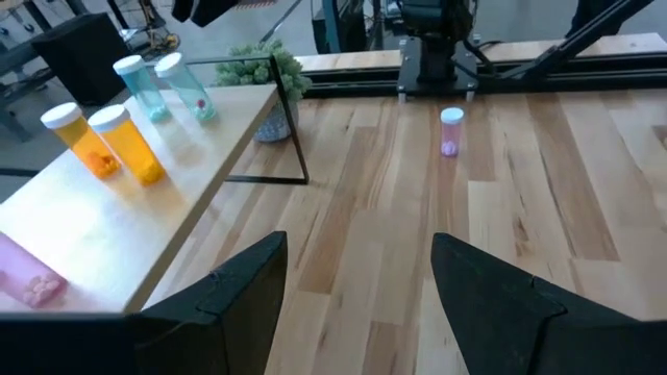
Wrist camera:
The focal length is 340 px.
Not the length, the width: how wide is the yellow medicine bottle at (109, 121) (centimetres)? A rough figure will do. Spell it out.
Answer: two centimetres
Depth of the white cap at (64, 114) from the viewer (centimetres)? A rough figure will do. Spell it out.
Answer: twenty-six centimetres
